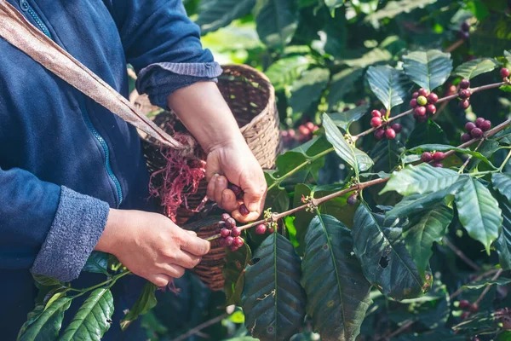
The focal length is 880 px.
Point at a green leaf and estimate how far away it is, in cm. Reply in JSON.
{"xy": [386, 256], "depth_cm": 110.5}
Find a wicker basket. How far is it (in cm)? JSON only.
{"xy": [253, 130], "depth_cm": 128.1}
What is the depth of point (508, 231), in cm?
108.2
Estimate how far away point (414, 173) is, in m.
1.011
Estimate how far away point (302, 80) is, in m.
1.609
